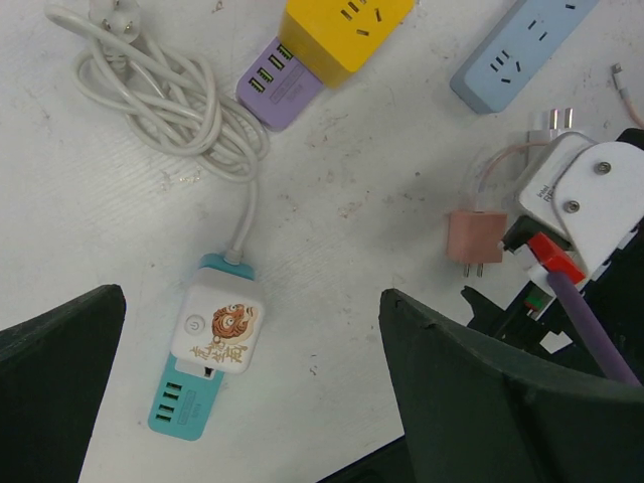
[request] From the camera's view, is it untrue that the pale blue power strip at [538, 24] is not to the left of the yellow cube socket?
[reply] no
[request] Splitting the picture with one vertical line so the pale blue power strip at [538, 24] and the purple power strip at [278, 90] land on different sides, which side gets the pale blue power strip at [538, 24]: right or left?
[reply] right
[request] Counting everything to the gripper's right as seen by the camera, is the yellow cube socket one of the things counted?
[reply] yes
